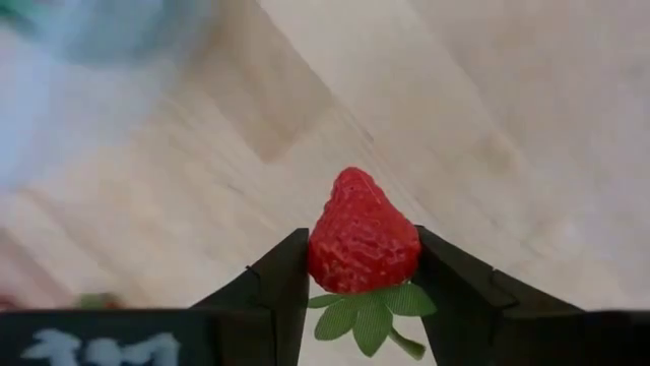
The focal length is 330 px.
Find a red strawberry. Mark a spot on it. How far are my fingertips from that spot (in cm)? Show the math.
Where the fingertips would meet: at (357, 241), depth: about 10.9 cm
Red strawberry: at (364, 240), depth: about 8.4 cm
Forward = object depth - fingertip depth = 8.4 - 10.9 = -2.5 cm
Right of the fingertips: about -0.1 cm
Down from the fingertips: about -0.4 cm
Distance = sqrt(forward^2 + right^2 + down^2) = sqrt((-2.5)^2 + (-0.1)^2 + (-0.4)^2) = 2.5 cm
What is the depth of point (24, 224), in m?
0.219
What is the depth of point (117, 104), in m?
0.170
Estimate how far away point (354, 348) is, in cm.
19.3
